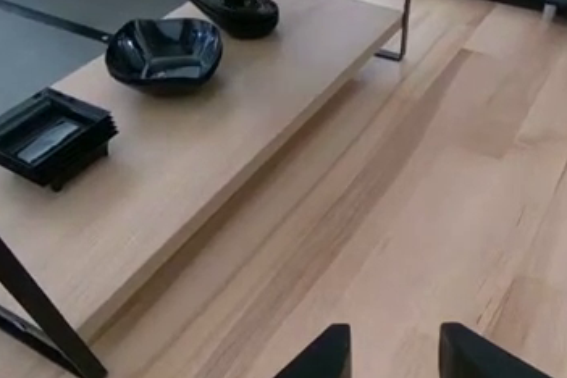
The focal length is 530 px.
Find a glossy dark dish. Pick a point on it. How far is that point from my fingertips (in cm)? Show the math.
Where the fingertips would meet: at (400, 352), depth ~ 11.0 cm
Glossy dark dish: at (162, 52), depth ~ 39.2 cm
Ahead = object depth - fingertip depth = 39.2 - 11.0 = 28.2 cm
Right of the fingertips ~ -15.3 cm
Down from the fingertips ~ -17.6 cm
Total distance = sqrt(ahead**2 + right**2 + down**2) = sqrt(28.2**2 + (-15.3)**2 + (-17.6)**2) = 36.6 cm
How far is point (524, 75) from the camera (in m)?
0.503
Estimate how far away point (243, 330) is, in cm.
32.2
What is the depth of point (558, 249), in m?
0.360
